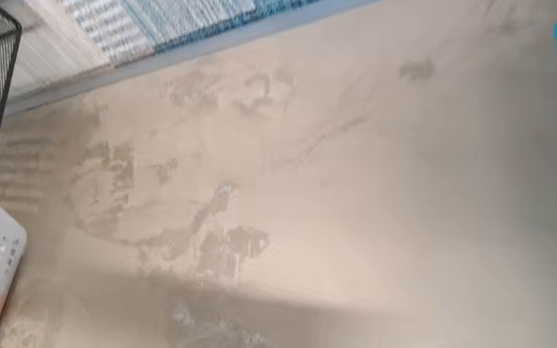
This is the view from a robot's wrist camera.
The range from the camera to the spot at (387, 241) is 0.28 m.
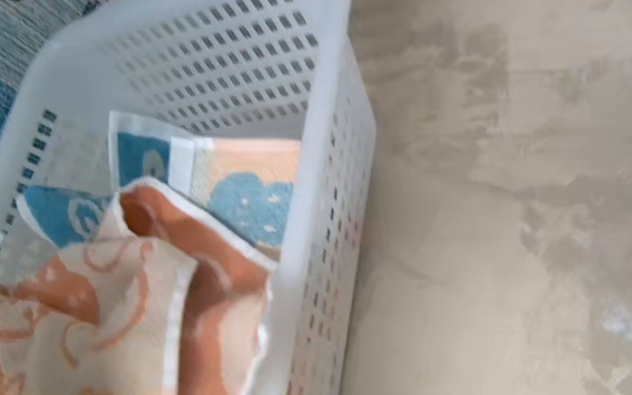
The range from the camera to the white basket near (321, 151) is 0.24 m.
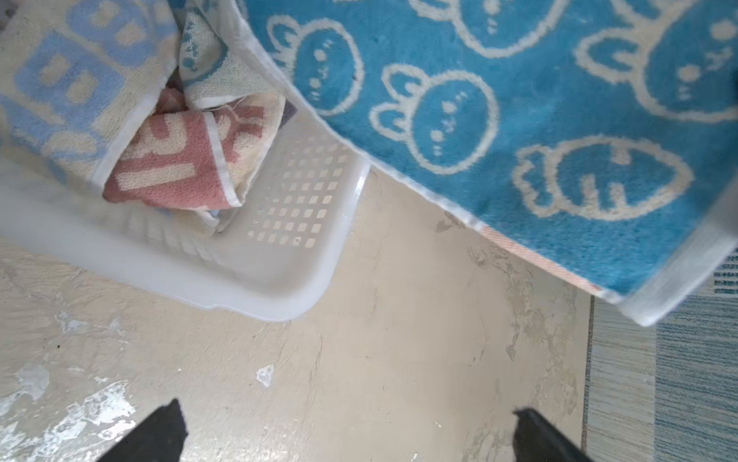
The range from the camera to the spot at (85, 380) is 0.22 m.
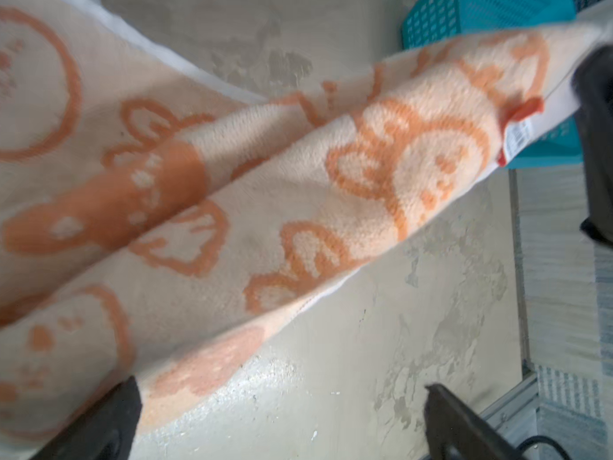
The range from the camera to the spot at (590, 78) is 0.13 m.
